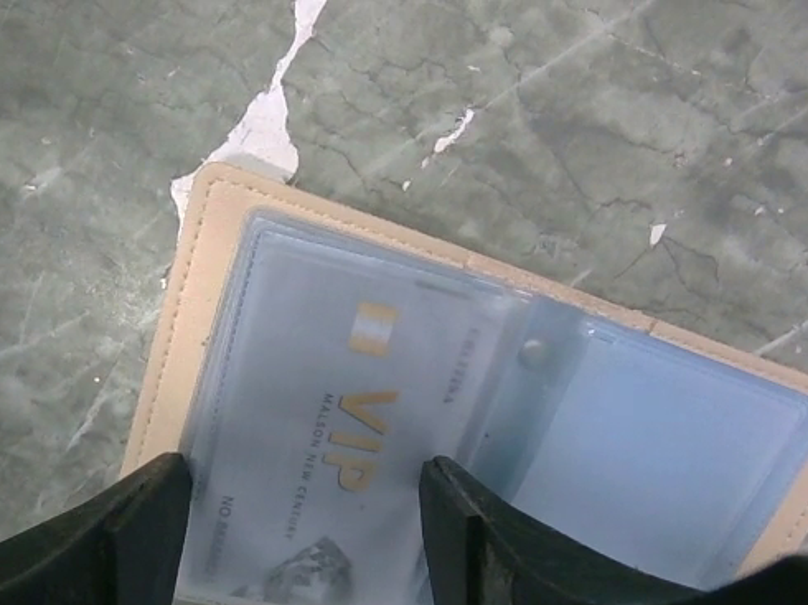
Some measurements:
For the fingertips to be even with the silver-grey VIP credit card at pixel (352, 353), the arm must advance 17 mm.
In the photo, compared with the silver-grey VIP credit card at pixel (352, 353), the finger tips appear lower.
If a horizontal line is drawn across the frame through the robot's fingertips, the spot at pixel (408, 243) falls above it.
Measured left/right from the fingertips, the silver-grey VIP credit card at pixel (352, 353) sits 8 mm to the right.
